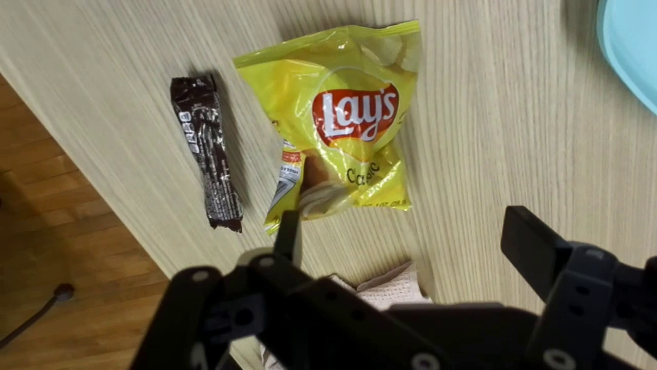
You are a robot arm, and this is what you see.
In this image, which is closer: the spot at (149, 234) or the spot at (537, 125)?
spot at (537, 125)
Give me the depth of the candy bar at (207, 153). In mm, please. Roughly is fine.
295
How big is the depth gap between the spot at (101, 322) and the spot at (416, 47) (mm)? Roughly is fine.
1423
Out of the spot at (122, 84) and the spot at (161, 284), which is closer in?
spot at (122, 84)
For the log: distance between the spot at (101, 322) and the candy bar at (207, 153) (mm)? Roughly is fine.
1802
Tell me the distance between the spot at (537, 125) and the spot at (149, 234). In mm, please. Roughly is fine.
369
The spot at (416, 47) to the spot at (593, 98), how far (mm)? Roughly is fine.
145
